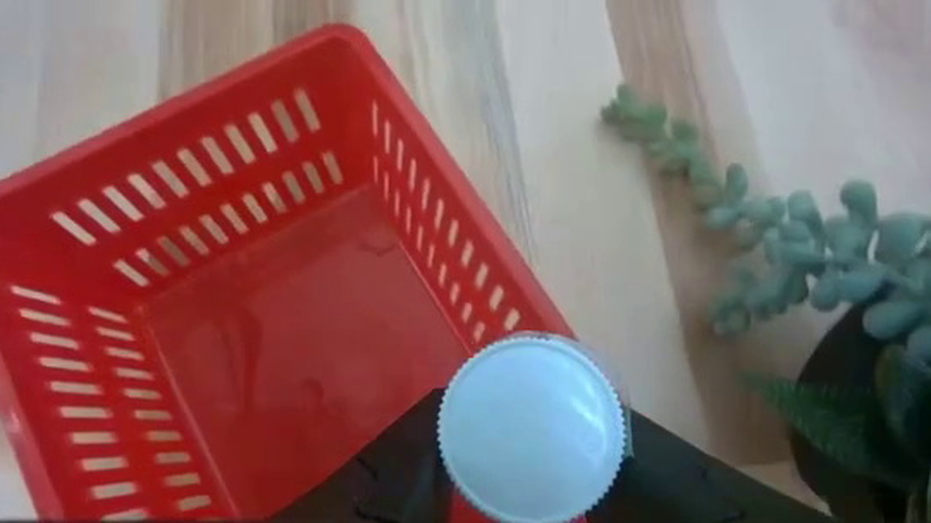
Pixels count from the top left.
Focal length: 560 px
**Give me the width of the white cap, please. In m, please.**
Around 0.028m across.

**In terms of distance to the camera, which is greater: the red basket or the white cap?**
The red basket sits farther back.

